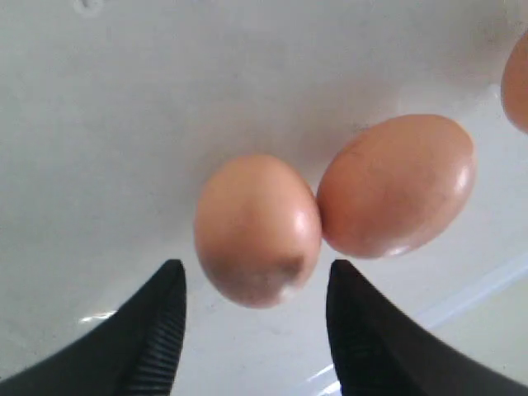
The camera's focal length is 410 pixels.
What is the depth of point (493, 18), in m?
0.150
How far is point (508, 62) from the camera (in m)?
0.144
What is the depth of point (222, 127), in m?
0.146
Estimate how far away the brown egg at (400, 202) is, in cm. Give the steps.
Real size: about 4.4 cm
Edge pixels: (386, 121), (409, 250)
Apparent size = sqrt((409 - 386)^2 + (250 - 121)^2) = 131 px
Depth = focal length * real size / apparent size = 410 * 4.4 / 131 = 13.8 cm
